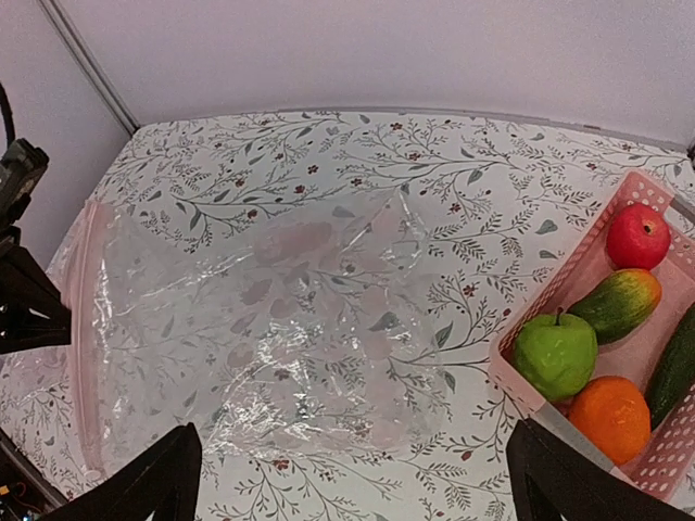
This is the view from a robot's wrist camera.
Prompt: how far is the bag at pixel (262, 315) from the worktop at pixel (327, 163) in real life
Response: 24.2 centimetres

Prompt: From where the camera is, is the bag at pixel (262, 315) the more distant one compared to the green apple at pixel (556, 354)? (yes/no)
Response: Yes

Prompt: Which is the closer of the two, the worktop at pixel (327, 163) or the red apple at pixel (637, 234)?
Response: The red apple

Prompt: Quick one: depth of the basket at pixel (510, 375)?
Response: 25.2 centimetres

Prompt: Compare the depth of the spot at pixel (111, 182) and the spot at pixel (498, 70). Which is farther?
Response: The spot at pixel (111, 182)

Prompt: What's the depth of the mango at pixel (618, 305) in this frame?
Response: 28.4 centimetres

